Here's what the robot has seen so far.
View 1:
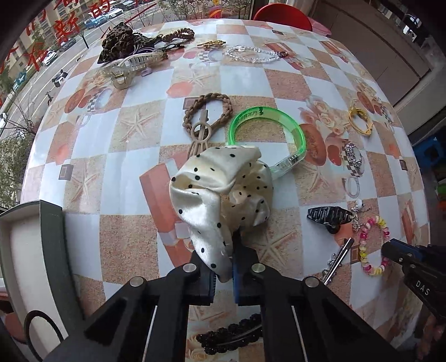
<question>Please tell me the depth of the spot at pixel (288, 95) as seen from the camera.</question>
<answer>0.190 meters.</answer>
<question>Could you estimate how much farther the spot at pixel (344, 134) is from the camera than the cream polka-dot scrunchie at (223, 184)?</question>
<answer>0.086 meters.</answer>
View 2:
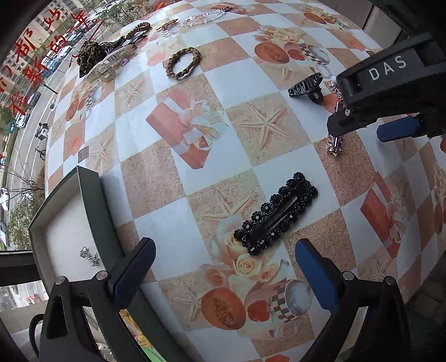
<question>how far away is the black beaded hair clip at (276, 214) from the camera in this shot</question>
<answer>0.138 meters.</answer>
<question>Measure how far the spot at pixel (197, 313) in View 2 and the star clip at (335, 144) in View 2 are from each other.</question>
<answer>0.216 meters.</answer>
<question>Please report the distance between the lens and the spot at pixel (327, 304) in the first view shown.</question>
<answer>0.052 meters.</answer>
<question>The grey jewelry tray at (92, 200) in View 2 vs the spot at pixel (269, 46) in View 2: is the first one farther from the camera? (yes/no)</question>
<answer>No.</answer>
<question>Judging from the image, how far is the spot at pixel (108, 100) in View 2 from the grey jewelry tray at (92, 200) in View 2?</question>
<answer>0.162 meters.</answer>
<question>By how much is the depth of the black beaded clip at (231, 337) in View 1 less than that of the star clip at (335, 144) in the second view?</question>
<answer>0.027 meters.</answer>
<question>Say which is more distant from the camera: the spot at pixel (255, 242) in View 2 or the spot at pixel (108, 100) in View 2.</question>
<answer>The spot at pixel (108, 100) in View 2.</answer>
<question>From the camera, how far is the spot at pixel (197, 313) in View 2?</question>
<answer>0.139 meters.</answer>
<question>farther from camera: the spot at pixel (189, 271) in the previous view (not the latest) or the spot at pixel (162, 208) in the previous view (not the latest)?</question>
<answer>The spot at pixel (162, 208) in the previous view (not the latest).</answer>
